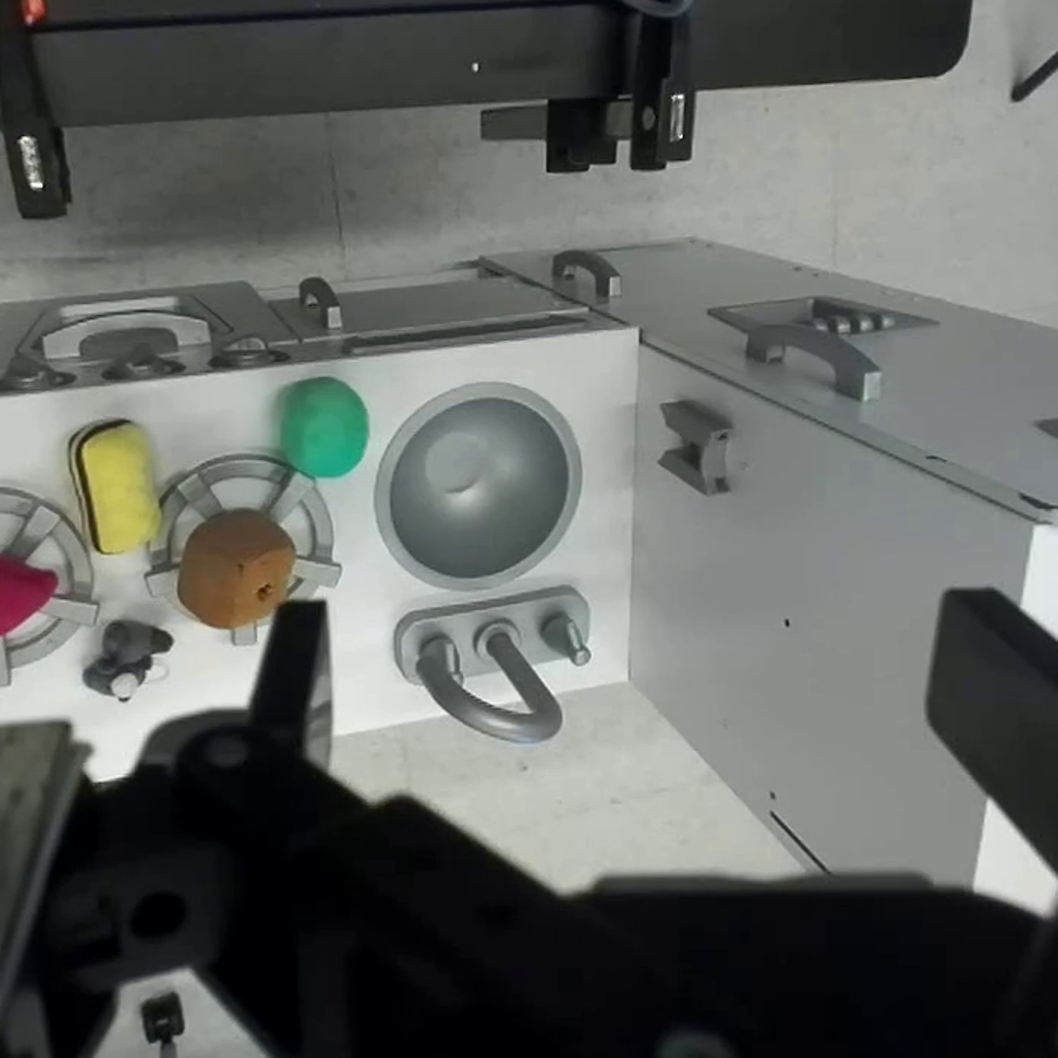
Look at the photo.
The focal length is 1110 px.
### Would a ruler show the round sink basin at x=480, y=506 as wider than 38 cm?
No.

### Calculate the distance from the grey faucet at x=503, y=724 to the round sink basin at x=480, y=506. Tell me briefly.
17.1 cm or so.

### depth of the round sink basin at x=480, y=506
Tell me briefly.
Roughly 86.1 cm from the viewpoint.

